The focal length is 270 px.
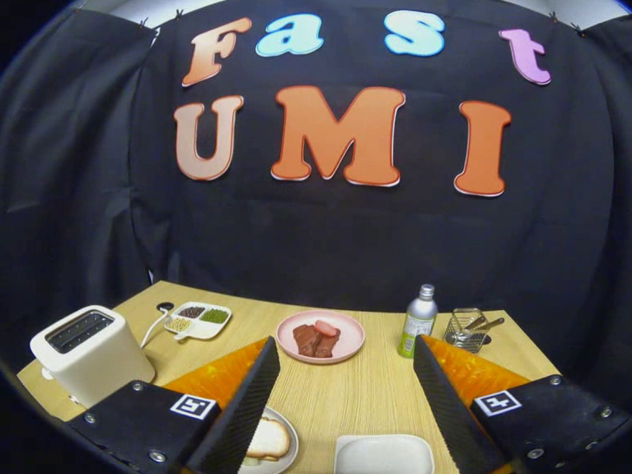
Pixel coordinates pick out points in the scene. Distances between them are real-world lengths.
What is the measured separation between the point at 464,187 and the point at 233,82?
811mm

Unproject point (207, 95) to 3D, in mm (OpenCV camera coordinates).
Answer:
(-394, -552, 761)

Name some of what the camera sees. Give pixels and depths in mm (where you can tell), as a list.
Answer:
- white toaster [91,353]
- round plate [283,463]
- white rounded-square tray [383,463]
- pink plate [287,337]: 590 mm
- desk [339,401]: 400 mm
- silver bottle [419,322]: 465 mm

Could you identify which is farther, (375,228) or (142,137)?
(142,137)

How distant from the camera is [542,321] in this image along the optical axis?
0.652 meters

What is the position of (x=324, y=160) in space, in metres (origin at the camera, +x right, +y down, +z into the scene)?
(0.019, -0.241, 0.715)

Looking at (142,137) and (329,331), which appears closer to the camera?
(329,331)

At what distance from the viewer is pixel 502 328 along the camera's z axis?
564 millimetres

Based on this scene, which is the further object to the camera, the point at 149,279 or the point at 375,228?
the point at 149,279

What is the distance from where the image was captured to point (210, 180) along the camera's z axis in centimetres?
84.5

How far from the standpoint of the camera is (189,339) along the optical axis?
0.546 metres

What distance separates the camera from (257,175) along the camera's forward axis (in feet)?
2.574

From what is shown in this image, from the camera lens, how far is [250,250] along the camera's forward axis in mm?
867

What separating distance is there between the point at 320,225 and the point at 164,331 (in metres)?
0.543

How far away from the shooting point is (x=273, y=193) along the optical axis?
0.788 m

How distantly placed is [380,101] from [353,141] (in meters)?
0.149

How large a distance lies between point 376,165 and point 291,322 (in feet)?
1.689

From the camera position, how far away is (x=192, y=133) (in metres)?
0.816
